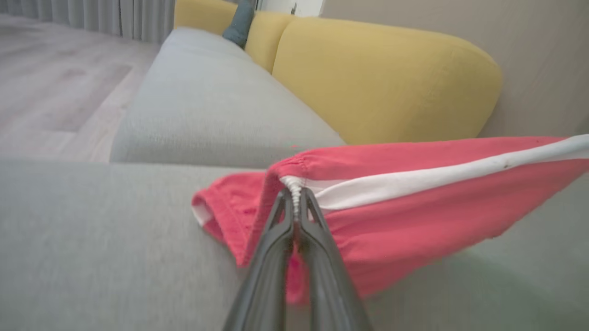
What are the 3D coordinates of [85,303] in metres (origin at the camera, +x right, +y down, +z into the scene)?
(-0.128, 0.078, 0.130)

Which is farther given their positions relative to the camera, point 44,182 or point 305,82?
point 305,82

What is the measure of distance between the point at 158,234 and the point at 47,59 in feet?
7.039

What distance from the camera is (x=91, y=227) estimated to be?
0.175 meters

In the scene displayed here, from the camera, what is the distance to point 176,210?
21.5cm

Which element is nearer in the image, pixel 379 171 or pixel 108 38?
pixel 379 171

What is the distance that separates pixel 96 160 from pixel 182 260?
870 mm

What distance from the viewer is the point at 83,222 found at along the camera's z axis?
17.7cm

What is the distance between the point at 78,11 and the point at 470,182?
388.9 centimetres

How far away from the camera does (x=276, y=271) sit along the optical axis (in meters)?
0.064

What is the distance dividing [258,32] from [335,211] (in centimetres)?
194.8

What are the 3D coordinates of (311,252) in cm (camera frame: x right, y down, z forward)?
(0.6, 2.5, 7.4)

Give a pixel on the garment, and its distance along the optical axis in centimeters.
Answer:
(414, 207), 13.3 centimeters

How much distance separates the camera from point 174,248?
0.179 metres

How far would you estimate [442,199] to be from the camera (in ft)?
0.447

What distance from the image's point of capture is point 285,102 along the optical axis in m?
0.723

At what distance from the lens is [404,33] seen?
610 millimetres

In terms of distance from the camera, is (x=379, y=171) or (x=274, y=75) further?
(x=274, y=75)
